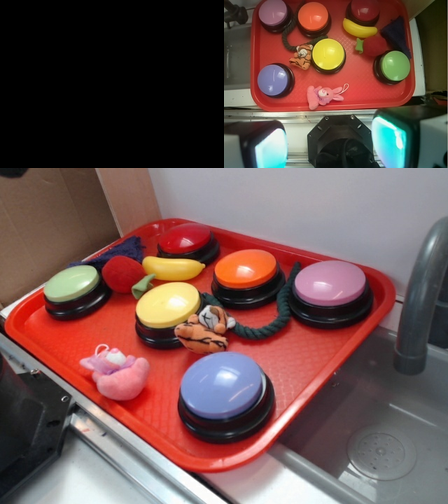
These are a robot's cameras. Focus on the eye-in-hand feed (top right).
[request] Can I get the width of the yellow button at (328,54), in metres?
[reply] I'd estimate 0.080 m.
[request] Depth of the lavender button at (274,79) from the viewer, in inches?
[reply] Somewhere near 10.1 in.
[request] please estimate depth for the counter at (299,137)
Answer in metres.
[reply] Somewhere near 0.282 m.
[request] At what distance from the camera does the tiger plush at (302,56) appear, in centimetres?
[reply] I'd say 26.3 cm.
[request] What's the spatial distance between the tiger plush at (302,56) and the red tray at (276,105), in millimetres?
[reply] Close to 136 mm.
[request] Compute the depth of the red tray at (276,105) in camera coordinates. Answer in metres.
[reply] Estimated at 0.284 m.
